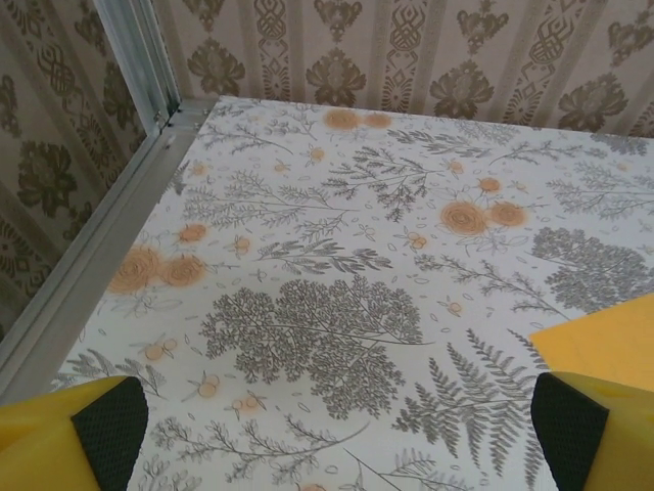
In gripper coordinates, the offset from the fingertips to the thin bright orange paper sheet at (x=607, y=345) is 0.194 m right, 0.114 m down and 0.152 m forward.
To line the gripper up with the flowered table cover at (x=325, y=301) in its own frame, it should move 0.006 m left and 0.096 m down.
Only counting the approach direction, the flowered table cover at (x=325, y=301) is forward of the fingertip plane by 0.182 m.
